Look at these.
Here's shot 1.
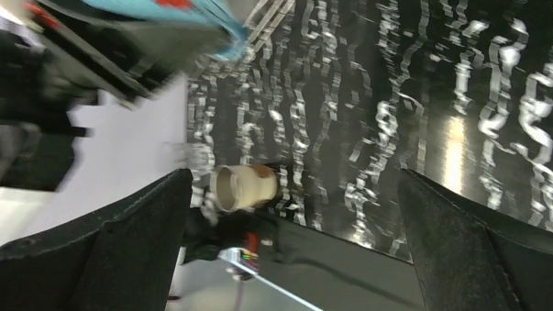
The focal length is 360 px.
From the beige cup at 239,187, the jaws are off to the right as seen in the photo.
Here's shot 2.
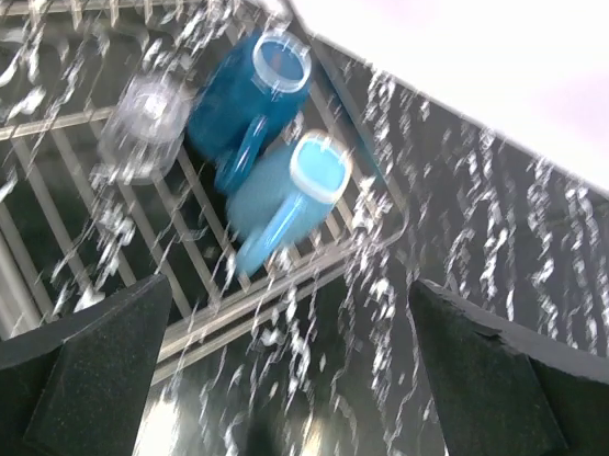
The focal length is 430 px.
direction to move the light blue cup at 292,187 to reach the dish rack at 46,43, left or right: left
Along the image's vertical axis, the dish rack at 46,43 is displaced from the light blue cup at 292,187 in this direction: up.
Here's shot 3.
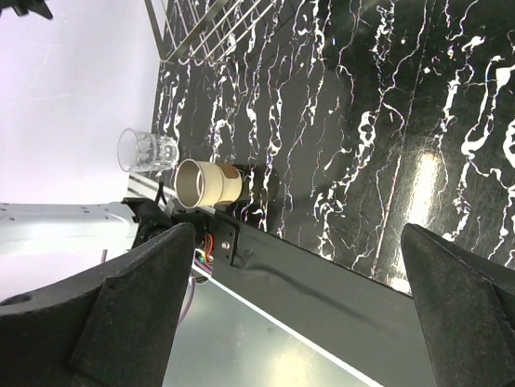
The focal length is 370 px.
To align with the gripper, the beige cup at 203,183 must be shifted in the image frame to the right.
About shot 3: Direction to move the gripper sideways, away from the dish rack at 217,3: right.
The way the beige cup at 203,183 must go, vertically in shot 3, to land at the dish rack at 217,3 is up.
